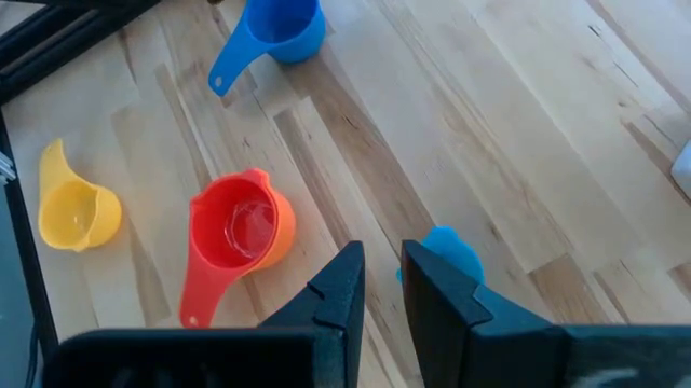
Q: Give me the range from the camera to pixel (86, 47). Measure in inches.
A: Roughly 17.2 inches
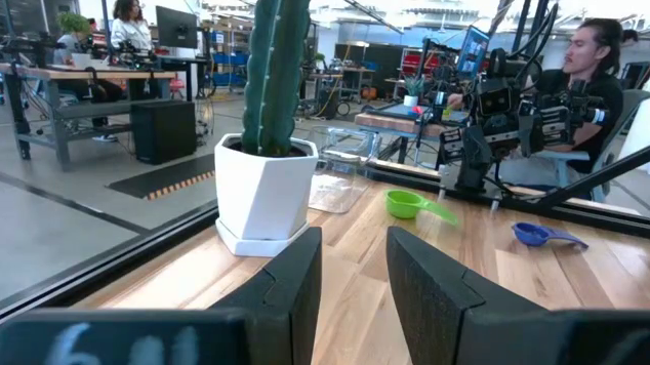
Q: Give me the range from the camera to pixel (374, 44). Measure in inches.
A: Roughly 184.5 inches
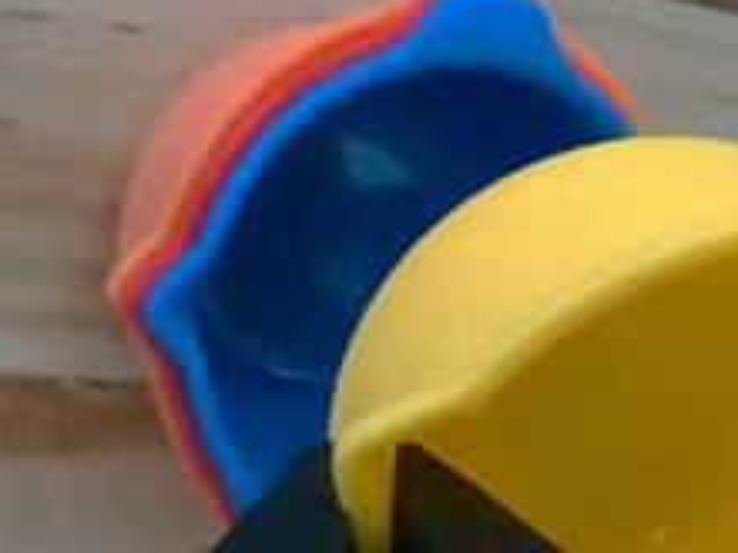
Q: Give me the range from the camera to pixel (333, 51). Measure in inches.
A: Roughly 5.7 inches
